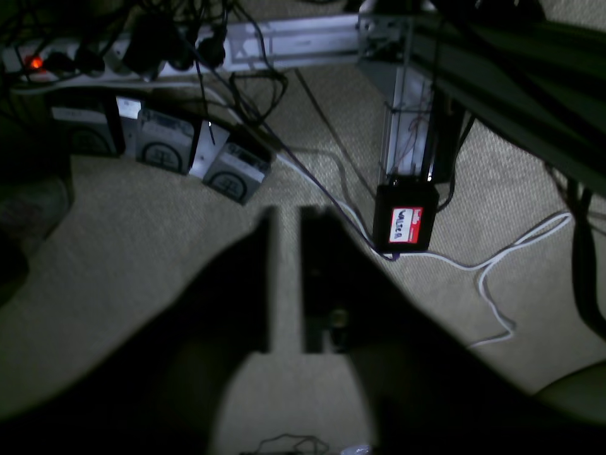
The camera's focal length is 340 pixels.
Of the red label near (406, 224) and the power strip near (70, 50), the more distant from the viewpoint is the red label.
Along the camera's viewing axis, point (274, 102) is 576 mm out.
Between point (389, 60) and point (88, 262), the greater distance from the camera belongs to point (88, 262).
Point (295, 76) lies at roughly 555 mm from the camera.
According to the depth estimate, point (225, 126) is 592 mm from the camera.
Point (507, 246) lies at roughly 746 mm from the camera.
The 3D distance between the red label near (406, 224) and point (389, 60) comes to 267 mm.
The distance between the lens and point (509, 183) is 665 mm.
